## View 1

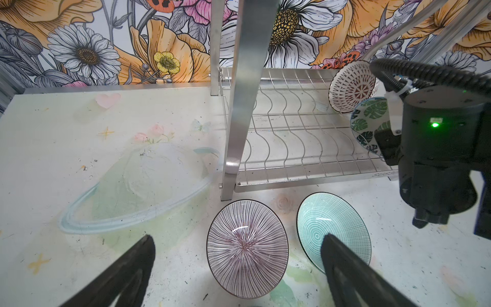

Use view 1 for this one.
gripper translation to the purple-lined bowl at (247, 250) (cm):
1.5 right; 17.3 down; 11.7 forward
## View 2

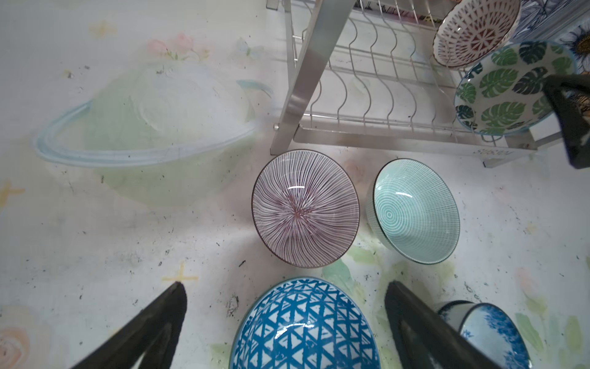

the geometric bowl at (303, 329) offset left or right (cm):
1.8 right
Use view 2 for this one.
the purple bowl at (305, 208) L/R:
right
